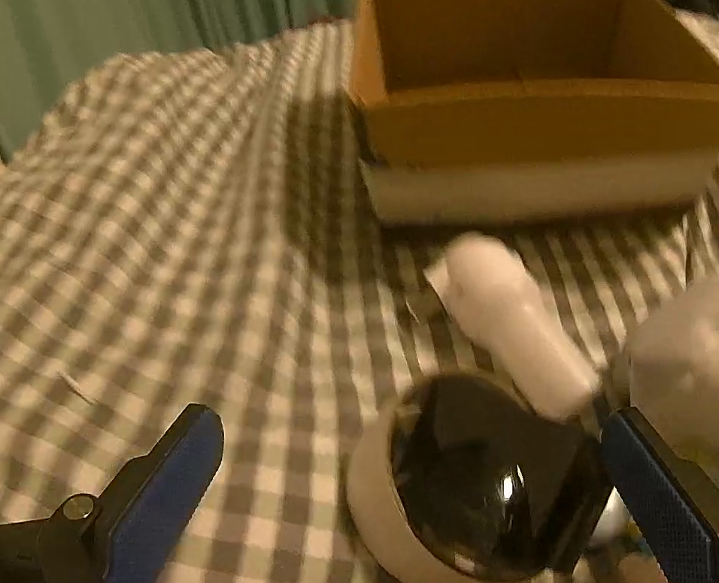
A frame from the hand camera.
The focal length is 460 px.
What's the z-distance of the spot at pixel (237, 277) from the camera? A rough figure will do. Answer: 22 centimetres
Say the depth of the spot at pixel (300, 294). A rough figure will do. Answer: 23 centimetres
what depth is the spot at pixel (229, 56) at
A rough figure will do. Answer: 44 centimetres
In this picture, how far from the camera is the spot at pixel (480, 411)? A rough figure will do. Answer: 13 centimetres
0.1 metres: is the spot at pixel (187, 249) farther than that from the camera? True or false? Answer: True
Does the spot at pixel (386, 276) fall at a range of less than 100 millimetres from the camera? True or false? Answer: False
